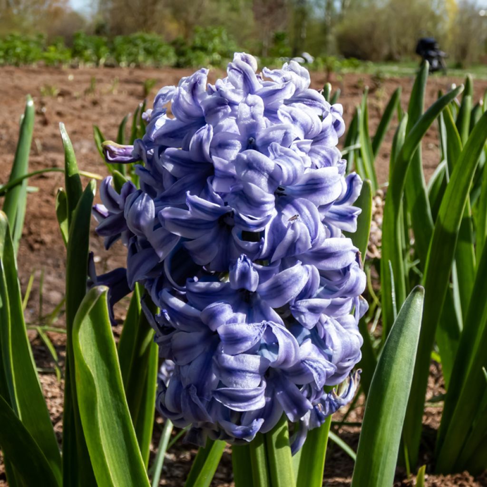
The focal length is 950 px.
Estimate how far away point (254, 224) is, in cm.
34.6
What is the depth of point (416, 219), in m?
0.592
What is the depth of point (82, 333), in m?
0.348
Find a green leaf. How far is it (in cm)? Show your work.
Position in the image: (394, 209)
Edges: (384, 329), (449, 92)
Size in the image = √((449 − 384)² + (329 − 92)²) = 246 px
Physical size ≈ 14.0 cm
Depth = focal length × physical size / size in the image = 950 × 14.0 / 246 = 54.1 cm
